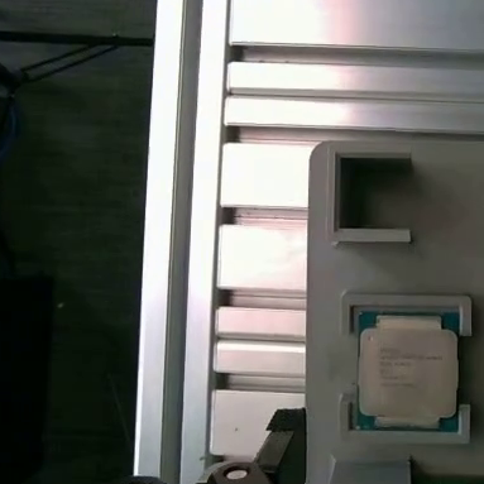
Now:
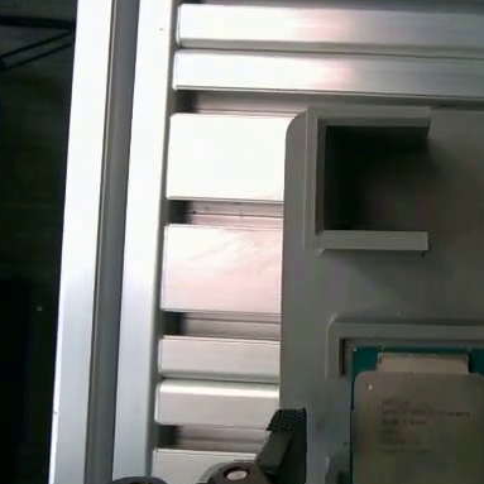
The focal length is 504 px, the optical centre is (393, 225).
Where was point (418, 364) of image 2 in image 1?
[406, 323]
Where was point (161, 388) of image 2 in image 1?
[218, 345]
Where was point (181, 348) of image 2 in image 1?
[233, 315]
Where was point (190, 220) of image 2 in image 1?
[236, 222]
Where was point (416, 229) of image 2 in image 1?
[404, 227]
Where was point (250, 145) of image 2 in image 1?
[282, 167]
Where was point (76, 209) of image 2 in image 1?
[154, 214]
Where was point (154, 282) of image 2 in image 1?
[212, 267]
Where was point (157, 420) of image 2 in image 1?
[215, 369]
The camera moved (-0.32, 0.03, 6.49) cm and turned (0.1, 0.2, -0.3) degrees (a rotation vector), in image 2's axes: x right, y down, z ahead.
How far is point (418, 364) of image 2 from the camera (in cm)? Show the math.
Same point in image 1: (406, 323)
Lens distortion: small
With the camera's turn undone = (406, 323) rotated by (-0.1, -0.2, 0.3) degrees = (404, 324)
Parallax in y = 324 - 364 = -40 px
Pixels from centre = 324 - 225 = 99 px
Depth = (focal length * move down - pixels from centre * move ahead) / parallax = (504 * 0.03 - 99 * 6.49) / (-40) = (15.12 - 642.51) / (-40) = -627.39 / (-40) = 15.7 cm
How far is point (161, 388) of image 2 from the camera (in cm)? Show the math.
Same point in image 1: (218, 345)
Lens distortion: small
With the camera's turn undone = (218, 345) rotated by (-0.1, -0.2, 0.3) degrees = (215, 345)
Parallax in x = 215 - 161 = 54 px
Pixels from centre = 215 - 393 = -178 px
Depth = (focal length * move right - pixels from centre * move ahead) / parallax = (504 * (-0.32) - (-178) * 6.49) / 54 = (-161.28 - (-1155.22)) / 54 = 993.94 / 54 = 18.4 cm
